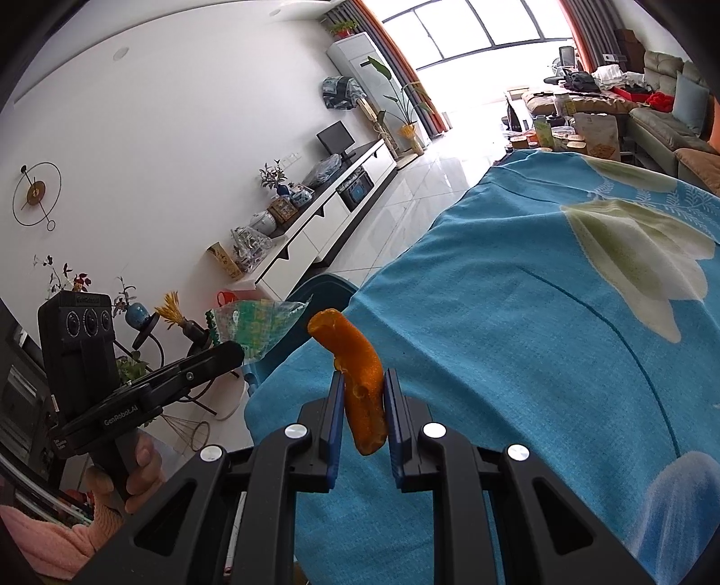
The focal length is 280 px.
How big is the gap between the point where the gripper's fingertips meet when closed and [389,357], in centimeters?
6.1

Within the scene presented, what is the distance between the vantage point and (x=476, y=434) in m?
0.124

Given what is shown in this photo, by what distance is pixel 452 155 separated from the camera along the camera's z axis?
7.808 feet

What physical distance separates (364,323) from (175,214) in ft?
5.922

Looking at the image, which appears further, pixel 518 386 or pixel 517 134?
pixel 517 134

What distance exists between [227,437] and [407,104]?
3.681m

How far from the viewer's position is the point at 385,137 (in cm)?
268.1

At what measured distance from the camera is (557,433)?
3.96 inches

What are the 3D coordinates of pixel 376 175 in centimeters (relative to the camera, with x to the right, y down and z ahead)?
(13.1, -128.2, 238.1)

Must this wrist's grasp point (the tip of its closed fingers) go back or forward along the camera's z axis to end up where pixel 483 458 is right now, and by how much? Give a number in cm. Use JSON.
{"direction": "back", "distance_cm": 6.3}

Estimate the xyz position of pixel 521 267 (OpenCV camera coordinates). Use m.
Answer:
(0.117, -0.033, 0.178)

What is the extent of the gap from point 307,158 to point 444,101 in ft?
9.711

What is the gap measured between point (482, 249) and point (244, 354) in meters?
0.193

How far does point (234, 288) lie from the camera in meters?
1.641

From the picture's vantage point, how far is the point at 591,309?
12.7cm

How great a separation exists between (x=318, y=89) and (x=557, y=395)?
3276 mm

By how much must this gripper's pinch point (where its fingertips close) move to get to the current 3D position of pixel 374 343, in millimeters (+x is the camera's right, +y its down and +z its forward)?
(8, -13, 74)

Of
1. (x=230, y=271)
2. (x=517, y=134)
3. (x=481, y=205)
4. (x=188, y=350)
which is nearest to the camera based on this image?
(x=481, y=205)

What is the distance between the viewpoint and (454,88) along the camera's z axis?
3.211 meters

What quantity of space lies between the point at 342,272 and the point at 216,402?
47.63 inches

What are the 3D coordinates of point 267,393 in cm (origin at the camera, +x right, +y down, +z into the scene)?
(-8.2, 7.1, 22.1)

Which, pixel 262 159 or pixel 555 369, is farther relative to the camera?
pixel 262 159

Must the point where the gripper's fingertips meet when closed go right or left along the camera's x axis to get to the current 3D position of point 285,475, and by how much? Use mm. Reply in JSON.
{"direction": "left", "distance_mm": 19}

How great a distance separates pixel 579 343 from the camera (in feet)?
0.399

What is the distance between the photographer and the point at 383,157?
249.5 centimetres

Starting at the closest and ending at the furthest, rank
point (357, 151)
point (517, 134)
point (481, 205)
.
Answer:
point (481, 205)
point (517, 134)
point (357, 151)

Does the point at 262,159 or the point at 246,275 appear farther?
the point at 262,159
